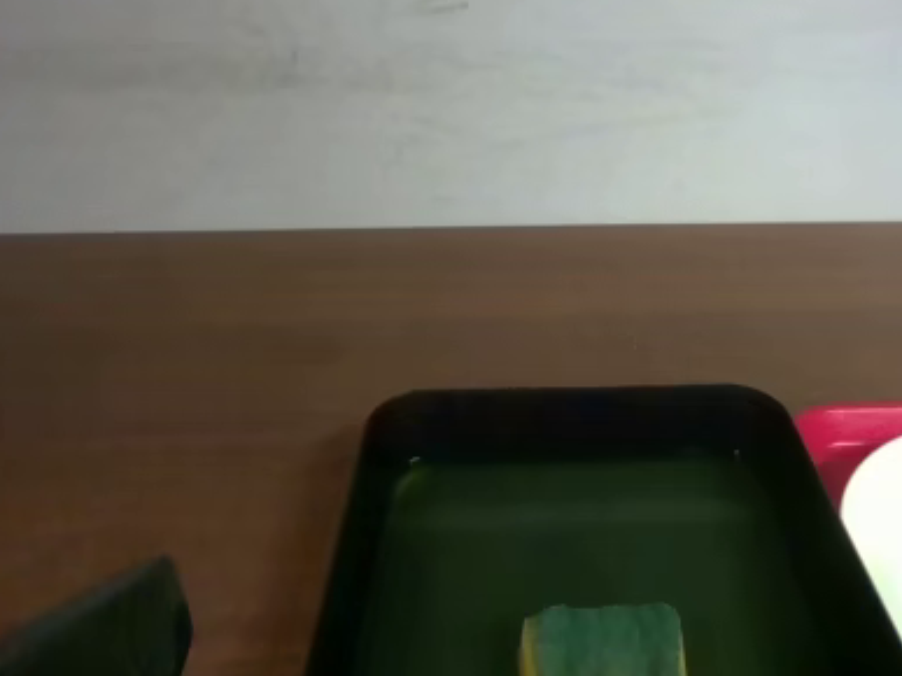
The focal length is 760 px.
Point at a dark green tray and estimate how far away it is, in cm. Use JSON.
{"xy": [544, 497], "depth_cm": 34.2}
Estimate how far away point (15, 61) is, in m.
0.540
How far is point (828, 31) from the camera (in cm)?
56.5
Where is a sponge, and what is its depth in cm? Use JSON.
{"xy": [600, 651], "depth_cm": 24.5}
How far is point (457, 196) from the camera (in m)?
0.611
